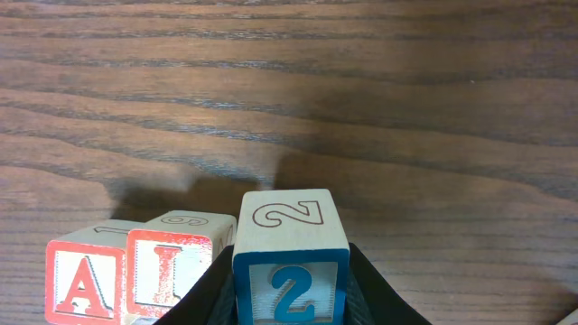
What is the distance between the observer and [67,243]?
0.329 feet

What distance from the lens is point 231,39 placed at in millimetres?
121

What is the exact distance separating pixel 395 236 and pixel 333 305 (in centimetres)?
4.9

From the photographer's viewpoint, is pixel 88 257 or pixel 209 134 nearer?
pixel 88 257

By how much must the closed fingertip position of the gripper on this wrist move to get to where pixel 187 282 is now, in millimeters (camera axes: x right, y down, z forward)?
(-33, 6, 3)

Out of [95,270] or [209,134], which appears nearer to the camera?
[95,270]

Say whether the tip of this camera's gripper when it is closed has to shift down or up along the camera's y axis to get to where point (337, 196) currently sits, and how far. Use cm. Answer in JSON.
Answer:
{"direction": "up", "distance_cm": 2.1}

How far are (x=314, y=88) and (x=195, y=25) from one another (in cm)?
5.7

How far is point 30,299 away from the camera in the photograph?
5.37 inches

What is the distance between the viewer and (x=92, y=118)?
129 millimetres

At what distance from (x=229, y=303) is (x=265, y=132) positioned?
0.067 metres

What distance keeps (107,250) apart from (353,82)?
10.9cm

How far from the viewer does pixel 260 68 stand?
0.120m

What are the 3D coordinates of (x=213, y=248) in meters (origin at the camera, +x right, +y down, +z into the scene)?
(-0.024, 0.029, 0.098)

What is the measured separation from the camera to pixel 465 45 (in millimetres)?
112

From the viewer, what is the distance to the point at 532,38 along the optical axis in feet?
0.359

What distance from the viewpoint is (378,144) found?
0.384 feet

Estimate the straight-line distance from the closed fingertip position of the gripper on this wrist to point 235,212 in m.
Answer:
0.039

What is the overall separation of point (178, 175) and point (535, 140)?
0.143 m

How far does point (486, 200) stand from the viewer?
11.4cm

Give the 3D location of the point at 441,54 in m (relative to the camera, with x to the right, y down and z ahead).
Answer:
(0.060, -0.041, 0.113)

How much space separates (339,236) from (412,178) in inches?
2.11

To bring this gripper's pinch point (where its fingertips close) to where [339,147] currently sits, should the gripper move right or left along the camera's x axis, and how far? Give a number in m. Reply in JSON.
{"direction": "right", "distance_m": 0.021}

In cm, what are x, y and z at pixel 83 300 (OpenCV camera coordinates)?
(-7.0, 4.8, 10.0)
